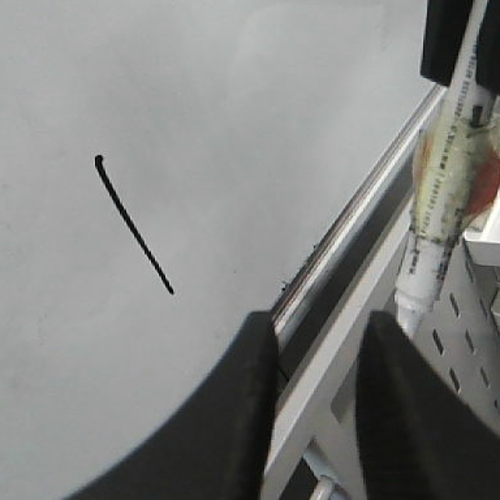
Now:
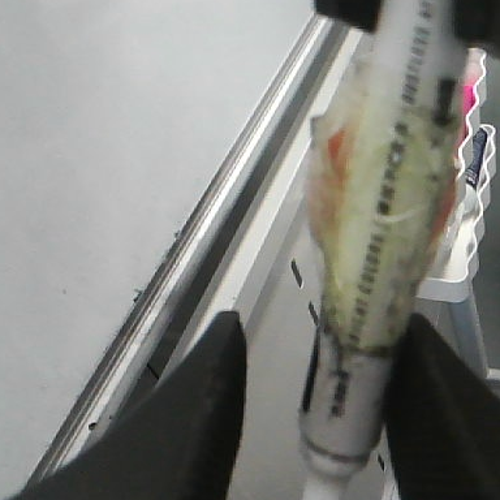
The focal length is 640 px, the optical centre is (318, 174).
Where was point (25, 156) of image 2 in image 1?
[214, 174]
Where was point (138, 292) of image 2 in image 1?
[285, 284]
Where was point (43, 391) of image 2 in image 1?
[218, 339]
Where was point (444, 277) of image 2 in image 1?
out of view
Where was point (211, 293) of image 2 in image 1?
[343, 301]
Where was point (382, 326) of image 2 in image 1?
moved
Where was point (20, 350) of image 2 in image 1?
[205, 306]
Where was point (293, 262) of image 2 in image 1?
hidden
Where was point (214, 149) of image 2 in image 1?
[346, 184]
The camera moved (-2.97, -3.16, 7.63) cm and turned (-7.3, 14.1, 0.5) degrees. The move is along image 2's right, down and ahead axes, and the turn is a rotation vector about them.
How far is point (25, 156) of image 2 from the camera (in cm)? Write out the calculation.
Same point in image 1: (214, 174)
Lens distortion: small
With the camera's turn undone = (214, 174) rotated by (7.3, -14.1, -0.5) degrees = (40, 90)
Disparity in y = 90 - 156 = -66 px
Pixels from centre = 90 - 174 = -84 px
Depth = (focal length * move down - pixels from centre * move ahead) / disparity = (640 * (-3.16) - (-84) * 7.63) / (-66) = (-2022.4 - (-640.92)) / (-66) = -1381.48 / (-66) = 20.9 cm
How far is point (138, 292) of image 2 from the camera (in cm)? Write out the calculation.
Same point in image 1: (285, 284)
Lens distortion: small
With the camera's turn undone = (285, 284) rotated by (7.3, -14.1, -0.5) degrees = (124, 205)
Disparity in y = 205 - 292 = -87 px
Pixels from centre = 205 - 174 = 31 px
Depth = (focal length * move down - pixels from centre * move ahead) / disparity = (640 * (-3.16) - 31 * 7.63) / (-87) = (-2022.4 - 236.53) / (-87) = -2258.93 / (-87) = 26.0 cm
